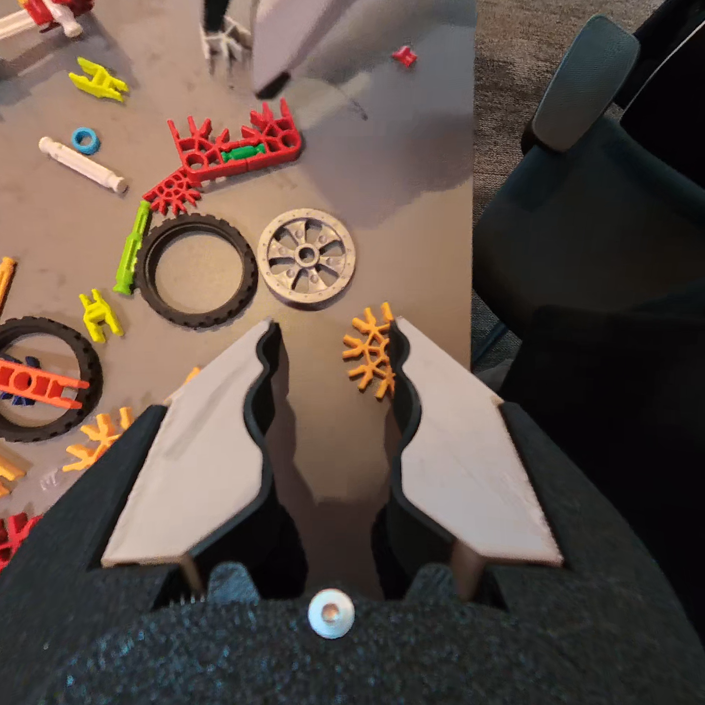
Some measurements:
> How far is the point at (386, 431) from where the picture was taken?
6.1 inches
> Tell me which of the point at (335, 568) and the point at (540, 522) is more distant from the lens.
the point at (335, 568)
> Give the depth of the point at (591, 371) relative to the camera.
7.4 inches
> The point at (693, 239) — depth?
28.4 inches
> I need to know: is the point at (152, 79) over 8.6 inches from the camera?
no
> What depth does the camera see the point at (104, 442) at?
5.1 inches
